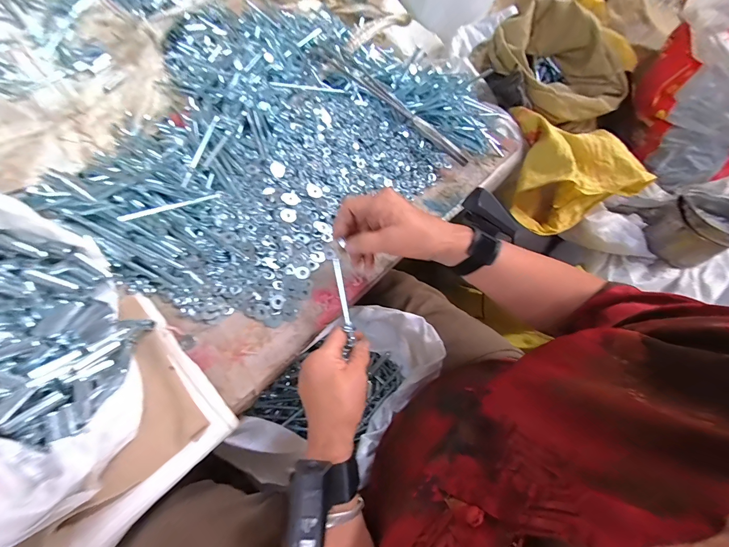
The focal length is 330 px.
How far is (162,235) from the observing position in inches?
17.27

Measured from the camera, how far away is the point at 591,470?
8.00 inches

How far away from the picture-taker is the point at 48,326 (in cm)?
36.2

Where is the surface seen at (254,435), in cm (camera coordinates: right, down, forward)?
(-13.9, 20.5, 42.4)

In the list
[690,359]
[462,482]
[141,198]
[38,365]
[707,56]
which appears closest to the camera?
[690,359]

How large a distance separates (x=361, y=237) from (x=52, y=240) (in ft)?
1.12

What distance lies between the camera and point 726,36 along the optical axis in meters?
0.62

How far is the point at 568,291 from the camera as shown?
0.37m

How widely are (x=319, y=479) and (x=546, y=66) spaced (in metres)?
0.94

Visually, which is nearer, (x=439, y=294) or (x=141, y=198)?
(x=141, y=198)

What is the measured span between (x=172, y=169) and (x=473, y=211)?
428 millimetres

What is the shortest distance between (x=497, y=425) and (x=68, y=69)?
0.94 metres

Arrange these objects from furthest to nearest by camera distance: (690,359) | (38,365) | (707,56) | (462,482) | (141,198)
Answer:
(707,56) → (141,198) → (38,365) → (462,482) → (690,359)

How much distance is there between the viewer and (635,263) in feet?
2.39

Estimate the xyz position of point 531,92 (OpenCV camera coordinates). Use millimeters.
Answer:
(346, -375, 692)

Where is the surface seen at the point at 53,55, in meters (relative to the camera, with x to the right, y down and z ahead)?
(-0.625, -0.439, 0.672)

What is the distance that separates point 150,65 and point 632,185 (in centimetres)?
97.7

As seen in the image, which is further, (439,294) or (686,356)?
(439,294)

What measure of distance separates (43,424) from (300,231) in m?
0.33

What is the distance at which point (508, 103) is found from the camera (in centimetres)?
71.4

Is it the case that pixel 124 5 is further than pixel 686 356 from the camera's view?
Yes

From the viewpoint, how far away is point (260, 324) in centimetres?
42.4

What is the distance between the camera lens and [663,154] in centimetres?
79.2
